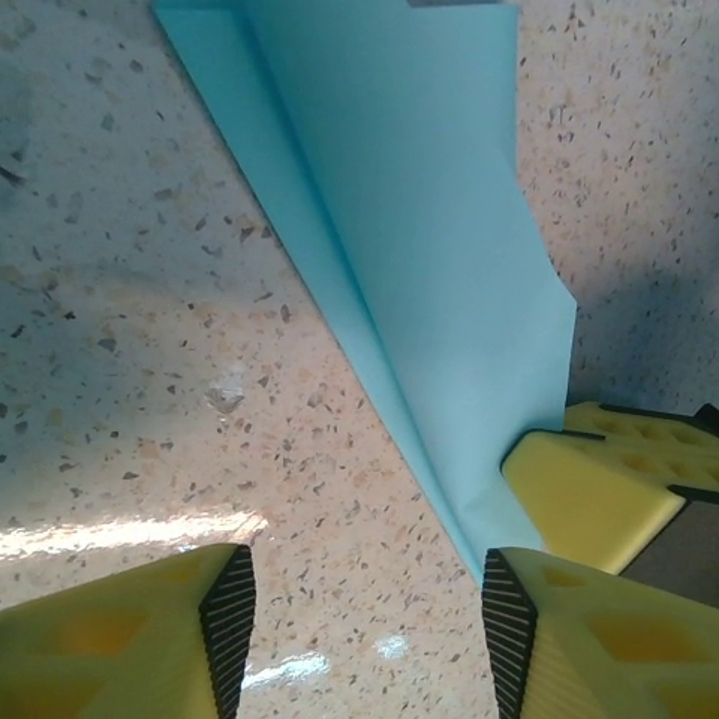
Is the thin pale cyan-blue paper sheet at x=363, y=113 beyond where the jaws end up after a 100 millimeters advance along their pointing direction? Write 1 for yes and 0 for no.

0

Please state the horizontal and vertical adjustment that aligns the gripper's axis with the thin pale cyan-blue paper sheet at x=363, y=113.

left by 2 millimeters, then up by 64 millimeters

